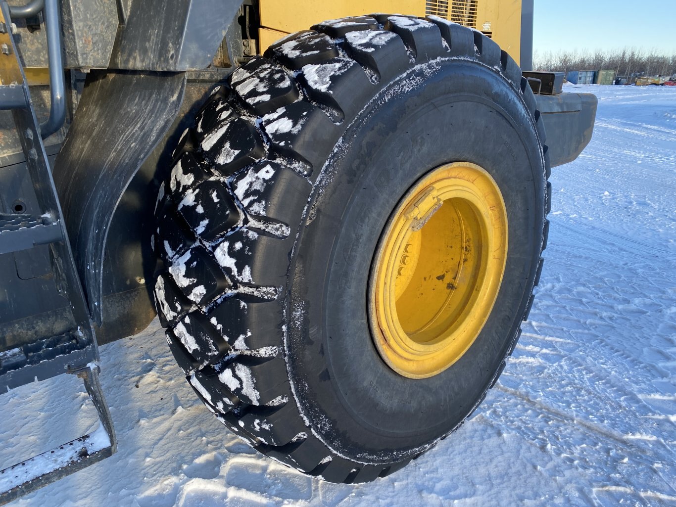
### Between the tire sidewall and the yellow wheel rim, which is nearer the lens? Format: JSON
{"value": "tire sidewall"}

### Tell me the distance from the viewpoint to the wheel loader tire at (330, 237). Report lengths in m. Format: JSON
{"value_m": 2.10}

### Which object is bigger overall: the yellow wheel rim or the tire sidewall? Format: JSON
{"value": "tire sidewall"}

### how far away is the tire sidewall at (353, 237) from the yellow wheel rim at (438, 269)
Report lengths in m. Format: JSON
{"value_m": 0.86}

